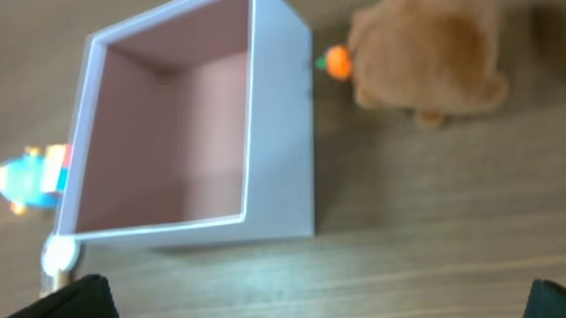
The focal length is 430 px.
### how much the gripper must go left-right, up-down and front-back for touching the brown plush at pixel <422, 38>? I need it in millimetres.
59 to the right, 23 up, 179 forward

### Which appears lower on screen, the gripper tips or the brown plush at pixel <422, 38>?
the gripper tips

